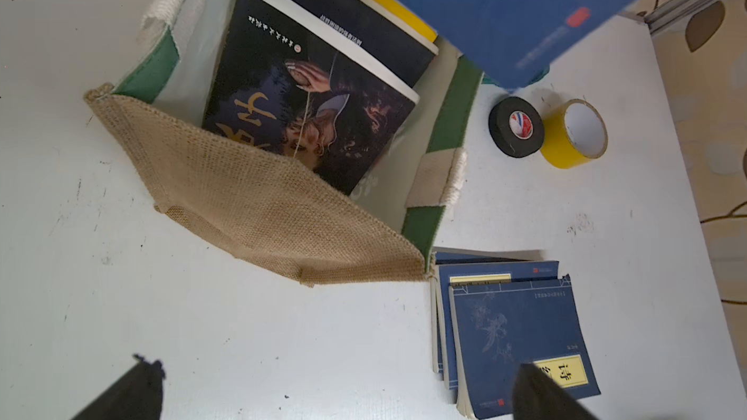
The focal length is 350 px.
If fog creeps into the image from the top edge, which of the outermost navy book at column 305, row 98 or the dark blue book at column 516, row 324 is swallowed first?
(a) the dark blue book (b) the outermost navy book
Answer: (b) the outermost navy book
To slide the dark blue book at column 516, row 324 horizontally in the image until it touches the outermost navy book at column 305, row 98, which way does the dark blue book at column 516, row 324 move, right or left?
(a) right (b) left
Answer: (b) left
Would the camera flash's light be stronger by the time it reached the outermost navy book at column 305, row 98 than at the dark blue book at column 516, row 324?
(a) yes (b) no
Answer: (a) yes
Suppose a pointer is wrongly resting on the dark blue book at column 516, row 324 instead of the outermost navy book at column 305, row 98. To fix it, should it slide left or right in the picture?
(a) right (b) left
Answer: (b) left
